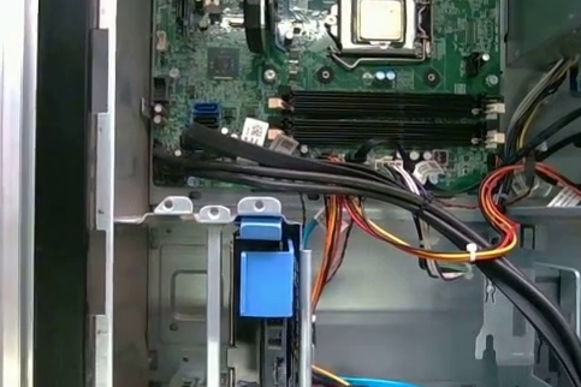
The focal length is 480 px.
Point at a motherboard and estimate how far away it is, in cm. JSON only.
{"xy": [315, 36], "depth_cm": 33.3}
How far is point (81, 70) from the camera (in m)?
0.172
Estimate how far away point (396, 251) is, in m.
0.351
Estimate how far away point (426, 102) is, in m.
0.330
